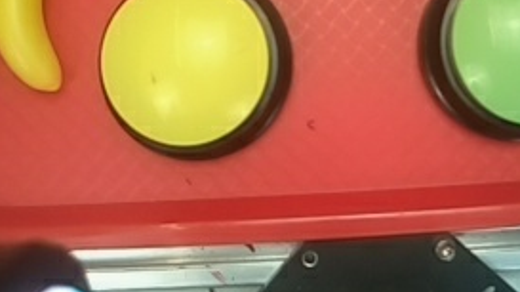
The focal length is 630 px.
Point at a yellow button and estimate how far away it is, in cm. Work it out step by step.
Location: (187, 48)
Edge pixels: (124, 124), (248, 0)
Size in pixels = √((248 - 124)² + (124 - 0)²) = 175 px
Actual size ≈ 7.2 cm
Depth = focal length × actual size / size in pixels = 630 × 7.2 / 175 = 25.9 cm
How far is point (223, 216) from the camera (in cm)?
27.9
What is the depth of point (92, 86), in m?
0.290
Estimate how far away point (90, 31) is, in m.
0.292
